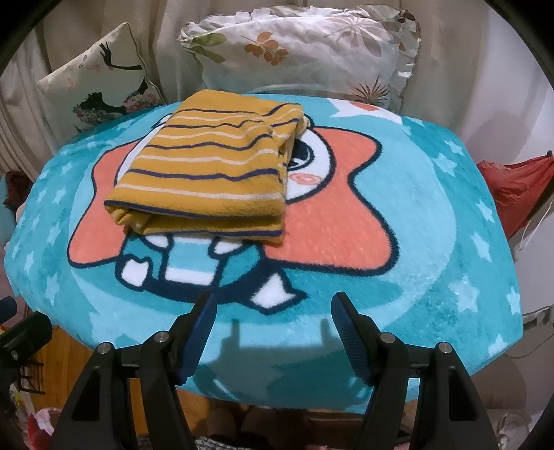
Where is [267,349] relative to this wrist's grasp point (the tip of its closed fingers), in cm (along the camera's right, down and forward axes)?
(-0.6, 5.4, 2.6)

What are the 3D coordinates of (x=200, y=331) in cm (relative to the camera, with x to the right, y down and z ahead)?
(-3.3, 4.3, 8.6)

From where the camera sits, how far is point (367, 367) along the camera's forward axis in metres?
0.06

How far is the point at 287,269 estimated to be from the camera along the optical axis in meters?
0.19

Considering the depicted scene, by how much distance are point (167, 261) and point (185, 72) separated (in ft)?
1.52

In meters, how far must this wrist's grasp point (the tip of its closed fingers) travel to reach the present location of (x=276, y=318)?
0.05

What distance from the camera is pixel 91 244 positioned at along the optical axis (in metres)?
0.21

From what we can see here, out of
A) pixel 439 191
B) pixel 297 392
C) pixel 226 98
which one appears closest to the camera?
pixel 297 392

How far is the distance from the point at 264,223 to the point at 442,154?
366mm

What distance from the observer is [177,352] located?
6.6 cm

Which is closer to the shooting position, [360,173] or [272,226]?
[272,226]

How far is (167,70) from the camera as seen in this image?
0.35 metres

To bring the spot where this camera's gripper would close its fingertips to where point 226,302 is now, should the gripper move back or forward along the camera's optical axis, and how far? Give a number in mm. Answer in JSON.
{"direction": "forward", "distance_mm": 46}

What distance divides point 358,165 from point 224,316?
0.24 metres

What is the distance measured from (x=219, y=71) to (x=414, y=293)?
0.50 m

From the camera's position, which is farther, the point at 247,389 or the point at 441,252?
the point at 441,252

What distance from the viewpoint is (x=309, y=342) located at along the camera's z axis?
156 millimetres

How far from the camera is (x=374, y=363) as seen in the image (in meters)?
0.06

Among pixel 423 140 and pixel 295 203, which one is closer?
pixel 295 203

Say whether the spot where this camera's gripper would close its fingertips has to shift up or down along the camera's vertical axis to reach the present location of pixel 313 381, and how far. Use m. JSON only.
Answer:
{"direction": "down", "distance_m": 0.078}

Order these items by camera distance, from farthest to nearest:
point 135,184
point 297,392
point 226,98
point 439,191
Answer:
point 226,98 → point 439,191 → point 135,184 → point 297,392

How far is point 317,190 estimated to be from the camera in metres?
0.23

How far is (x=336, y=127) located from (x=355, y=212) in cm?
17.3

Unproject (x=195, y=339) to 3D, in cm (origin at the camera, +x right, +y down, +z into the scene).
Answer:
(-3.3, 4.3, 7.9)

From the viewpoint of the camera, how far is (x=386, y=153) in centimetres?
26.8

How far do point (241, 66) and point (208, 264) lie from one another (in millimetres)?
383

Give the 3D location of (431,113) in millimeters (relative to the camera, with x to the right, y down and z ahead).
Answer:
(371, -292, 331)
